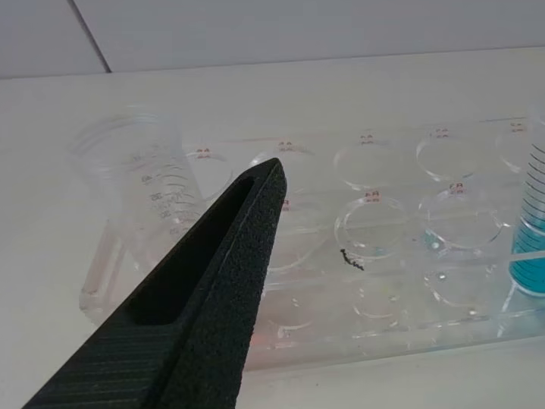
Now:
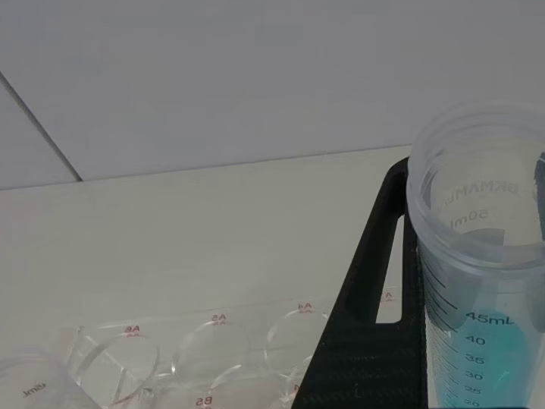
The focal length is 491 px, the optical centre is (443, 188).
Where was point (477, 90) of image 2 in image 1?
out of view
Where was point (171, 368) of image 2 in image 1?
hidden
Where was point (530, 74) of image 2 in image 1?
out of view
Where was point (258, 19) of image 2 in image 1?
out of view
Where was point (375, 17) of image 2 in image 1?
out of view
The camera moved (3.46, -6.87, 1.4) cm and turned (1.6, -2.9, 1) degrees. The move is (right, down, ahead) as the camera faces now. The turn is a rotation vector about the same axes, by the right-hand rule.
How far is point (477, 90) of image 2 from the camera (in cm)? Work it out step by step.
In image 1: out of view, so can't triangulate
Depth by eye ≈ 37.7 cm
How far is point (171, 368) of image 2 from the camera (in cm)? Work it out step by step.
In image 1: hidden, so can't triangulate
Depth by eye ≈ 28.1 cm
